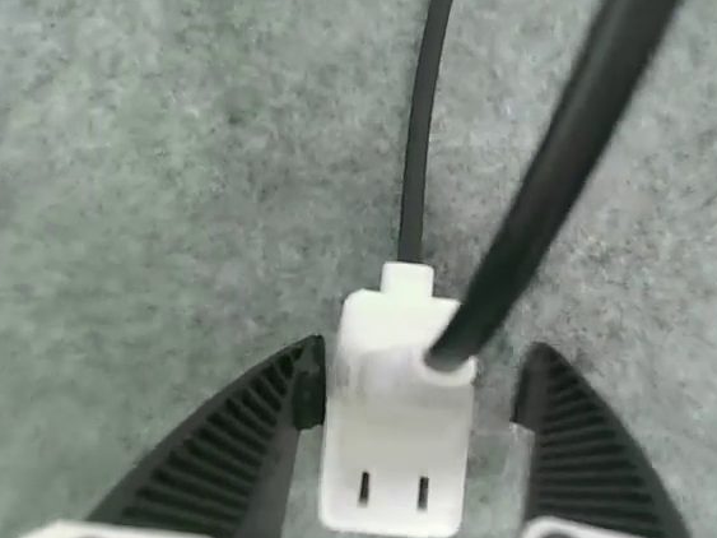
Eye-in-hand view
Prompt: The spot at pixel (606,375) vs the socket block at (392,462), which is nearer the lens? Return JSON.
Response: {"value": "socket block at (392,462)"}

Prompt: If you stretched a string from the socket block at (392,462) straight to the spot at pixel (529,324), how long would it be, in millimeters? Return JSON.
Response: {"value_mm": 52}

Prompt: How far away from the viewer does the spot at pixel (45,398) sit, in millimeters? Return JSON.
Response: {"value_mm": 141}

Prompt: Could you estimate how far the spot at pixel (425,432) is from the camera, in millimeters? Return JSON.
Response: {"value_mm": 122}

